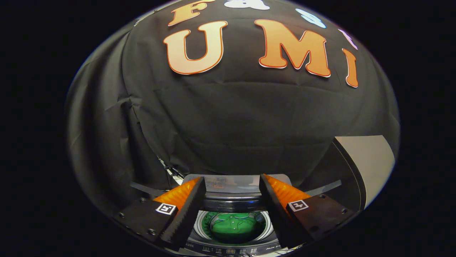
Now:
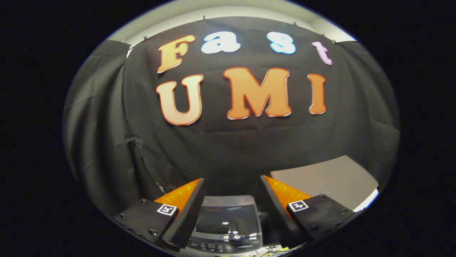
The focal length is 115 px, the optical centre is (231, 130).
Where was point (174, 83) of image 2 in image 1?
[187, 31]
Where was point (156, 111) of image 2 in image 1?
[160, 64]
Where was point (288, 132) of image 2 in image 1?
[325, 97]
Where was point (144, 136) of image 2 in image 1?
[143, 95]
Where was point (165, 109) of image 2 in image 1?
[172, 58]
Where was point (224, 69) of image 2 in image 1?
[254, 19]
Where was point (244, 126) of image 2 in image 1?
[279, 79]
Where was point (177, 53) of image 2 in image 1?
[194, 9]
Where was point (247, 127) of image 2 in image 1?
[282, 81]
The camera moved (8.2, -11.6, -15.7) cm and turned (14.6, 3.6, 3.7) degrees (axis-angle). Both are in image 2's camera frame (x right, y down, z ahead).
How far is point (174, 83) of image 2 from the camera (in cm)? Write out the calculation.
Match in image 1: (187, 31)
Lens distortion: too large to triangulate
Depth by eye ≈ 53.9 cm
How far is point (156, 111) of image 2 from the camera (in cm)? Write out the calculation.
Match in image 1: (160, 64)
Lens distortion: too large to triangulate
Depth by eye ≈ 60.3 cm
